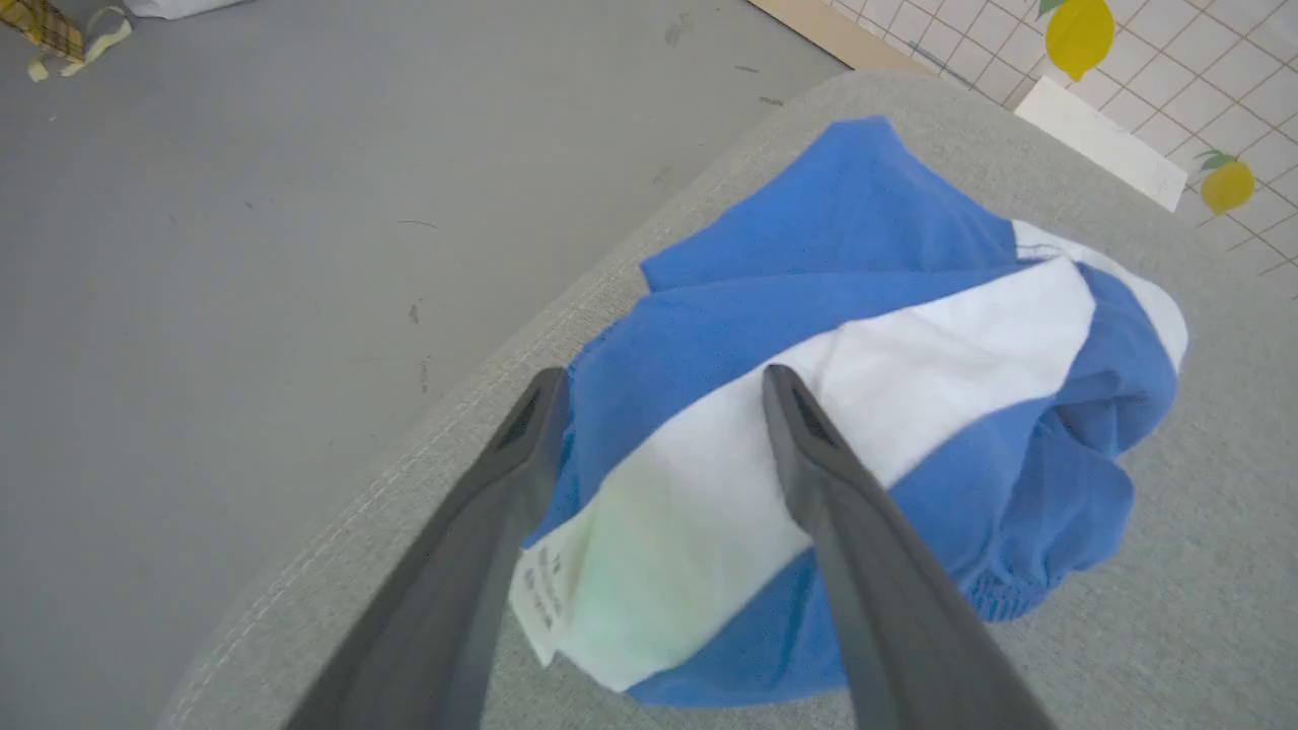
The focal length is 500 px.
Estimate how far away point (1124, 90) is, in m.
0.58
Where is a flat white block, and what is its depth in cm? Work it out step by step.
Position in the image: (1100, 141)
Endpoints: (1029, 93), (1182, 190)
Size in pixels = √((1182 - 1029)² + (190 - 93)²) = 181 px
Physical size ≈ 22.2 cm
Distance from the camera = focal length · physical size / size in pixels = 500 · 22.2 / 181 = 61.3 cm
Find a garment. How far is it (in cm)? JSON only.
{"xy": [863, 303], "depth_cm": 13.3}
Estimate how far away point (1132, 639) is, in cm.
15.8
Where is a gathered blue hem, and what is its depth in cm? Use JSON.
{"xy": [1000, 599], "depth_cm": 14.3}
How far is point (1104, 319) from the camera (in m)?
0.15
